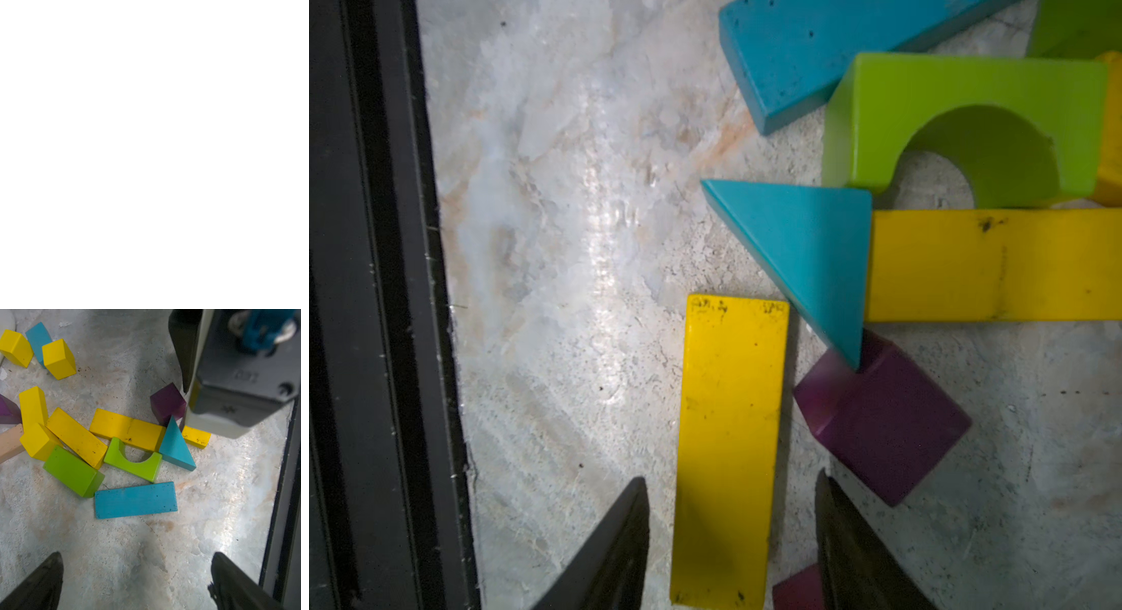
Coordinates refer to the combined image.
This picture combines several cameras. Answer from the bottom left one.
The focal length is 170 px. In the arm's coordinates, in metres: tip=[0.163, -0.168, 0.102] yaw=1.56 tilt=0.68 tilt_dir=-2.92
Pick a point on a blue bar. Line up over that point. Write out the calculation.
Blue bar: at (134, 500)
Going straight down, the gripper lands at: (152, 527)
Offset right in the picture ≈ -0.017 m
Offset up in the picture ≈ 0.028 m
Picture right, in the arm's axes = (cos(yaw), sin(yaw)) = (cos(1.56), sin(1.56)) = (0.011, 1.000)
Picture up, in the arm's axes = (-sin(yaw), cos(yaw)) = (-1.000, 0.011)
Move = offset right · picture right + offset up · picture up = -0.017 · (0.011, 1.000) + 0.028 · (-1.000, 0.011) = (-0.028, -0.017) m
New position = tip + move = (0.163, -0.168) + (-0.028, -0.017) = (0.135, -0.185) m
Distance to move = √((-0.028)² + (-0.017)²) = 0.033 m
Already lined up (within 0.02 m)? 0.033 ≥ 0.02, so no
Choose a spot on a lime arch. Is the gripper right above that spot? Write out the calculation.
Lime arch: at (132, 468)
Going straight down, the gripper lands at: (152, 527)
Offset right in the picture ≈ -0.018 m
Offset up in the picture ≈ 0.060 m
Picture right, in the arm's axes = (cos(yaw), sin(yaw)) = (cos(1.56), sin(1.56)) = (0.011, 1.000)
Picture up, in the arm's axes = (-sin(yaw), cos(yaw)) = (-1.000, 0.011)
Move = offset right · picture right + offset up · picture up = -0.018 · (0.011, 1.000) + 0.060 · (-1.000, 0.011) = (-0.060, -0.017) m
New position = tip + move = (0.163, -0.168) + (-0.060, -0.017) = (0.103, -0.185) m
Distance to move = √((-0.060)² + (-0.017)²) = 0.062 m
Lined up (within 0.02 m)? 0.062 ≥ 0.02, so no
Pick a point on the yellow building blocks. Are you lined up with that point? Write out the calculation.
Yellow building blocks: at (75, 436)
Going straight down, the gripper lands at: (152, 527)
Offset right in the picture ≈ -0.090 m
Offset up in the picture ≈ 0.100 m
Picture right, in the arm's axes = (cos(yaw), sin(yaw)) = (cos(1.56), sin(1.56)) = (0.011, 1.000)
Picture up, in the arm's axes = (-sin(yaw), cos(yaw)) = (-1.000, 0.011)
Move = offset right · picture right + offset up · picture up = -0.090 · (0.011, 1.000) + 0.100 · (-1.000, 0.011) = (-0.101, -0.089) m
New position = tip + move = (0.163, -0.168) + (-0.101, -0.089) = (0.062, -0.257) m
Distance to move = √((-0.101)² + (-0.089)²) = 0.135 m
Lined up (within 0.02 m)? 0.135 ≥ 0.02, so no
